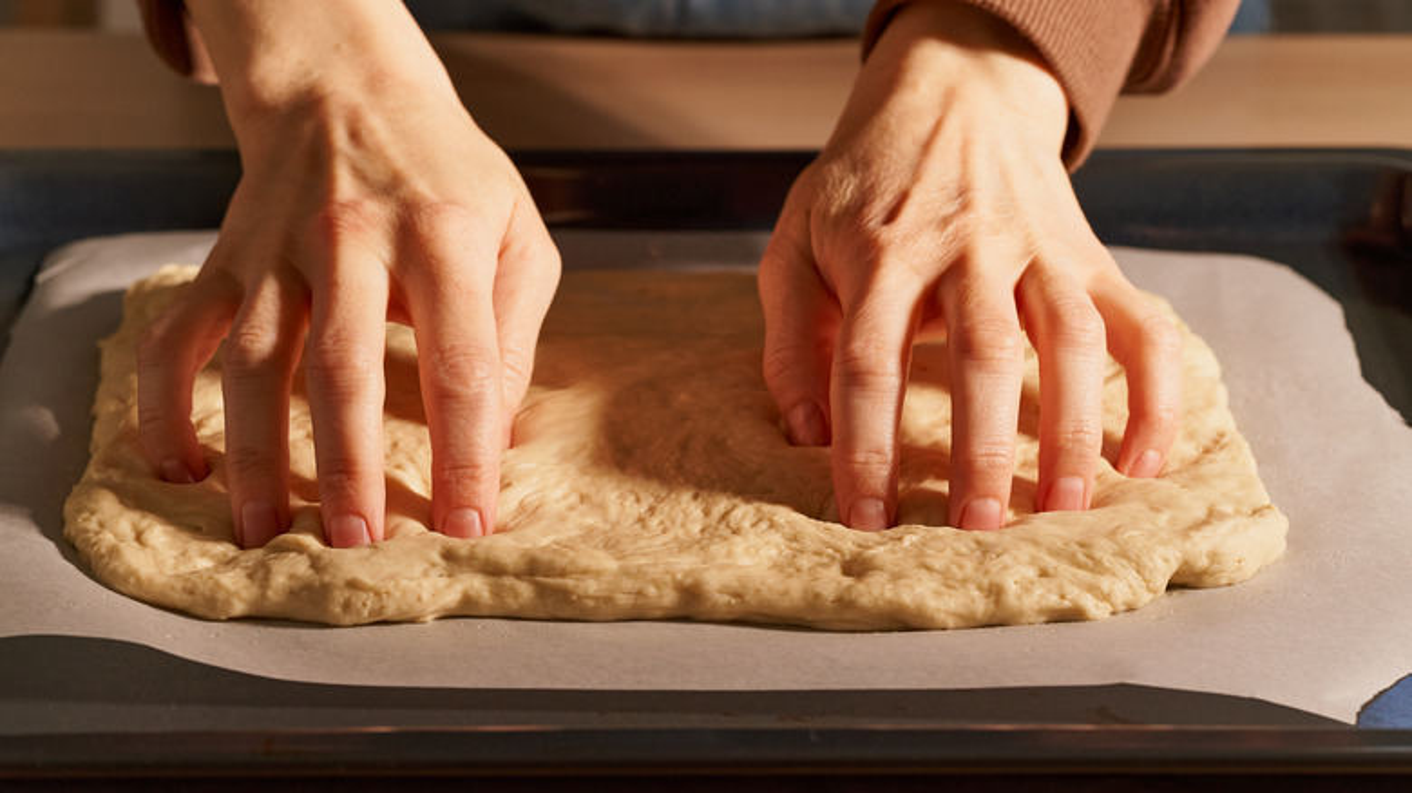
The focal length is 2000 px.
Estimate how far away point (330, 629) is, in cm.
53.9
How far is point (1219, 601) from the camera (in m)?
0.558
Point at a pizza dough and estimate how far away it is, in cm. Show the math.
Position in the image: (672, 493)
Endpoints: (84, 484), (1278, 520)
Size in the image = √((1278 - 84)² + (520 - 484)²) = 1195 px
Real size ≈ 34.0 cm
Depth = focal length × real size / size in the image = 2000 × 34.0 / 1195 = 56.9 cm
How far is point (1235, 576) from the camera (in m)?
0.563
